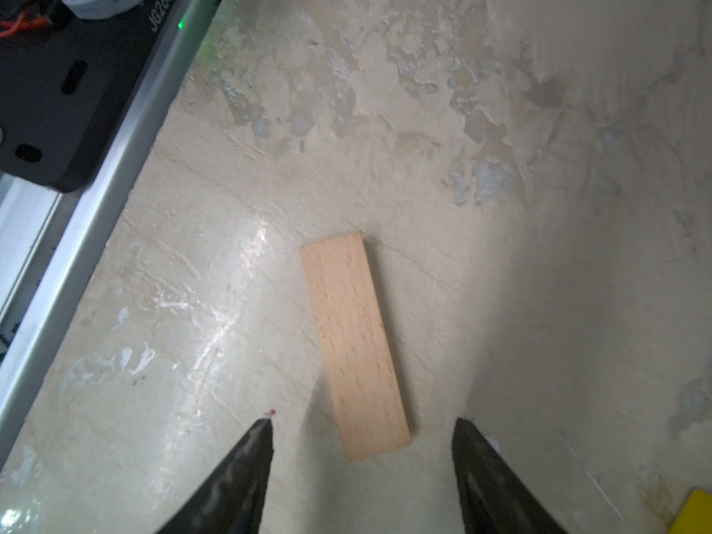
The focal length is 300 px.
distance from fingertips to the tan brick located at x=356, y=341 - 3 cm
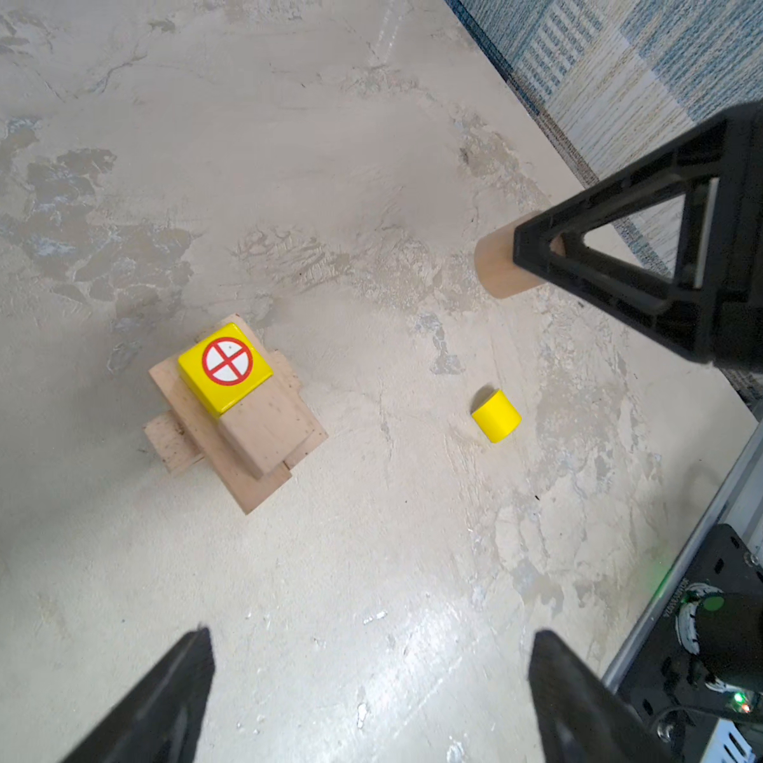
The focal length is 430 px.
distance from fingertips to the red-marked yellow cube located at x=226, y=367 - 12 cm
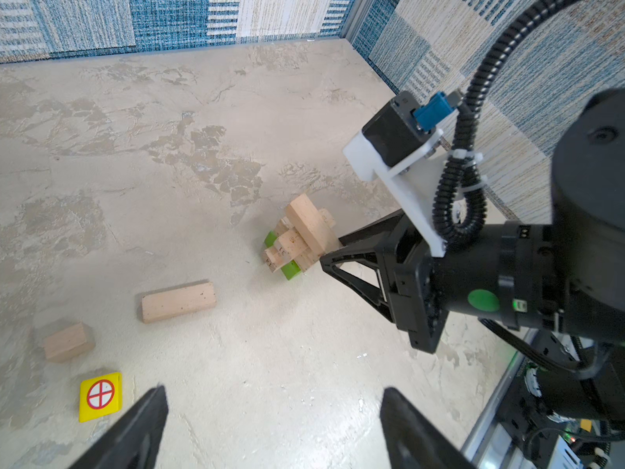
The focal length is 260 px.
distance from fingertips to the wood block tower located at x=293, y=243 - 18 cm
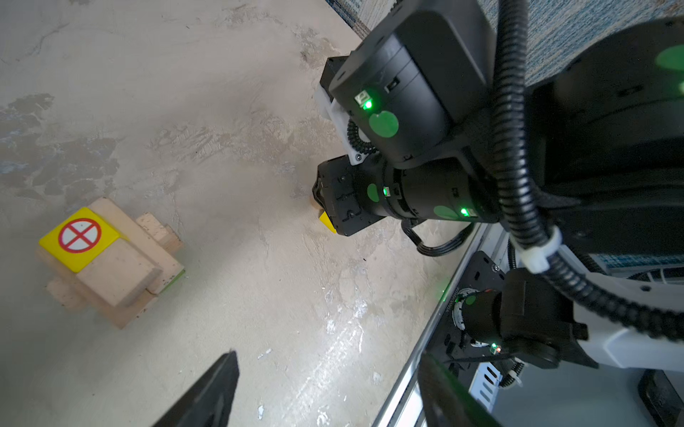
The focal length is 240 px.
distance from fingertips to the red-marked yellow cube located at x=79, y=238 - 17 cm
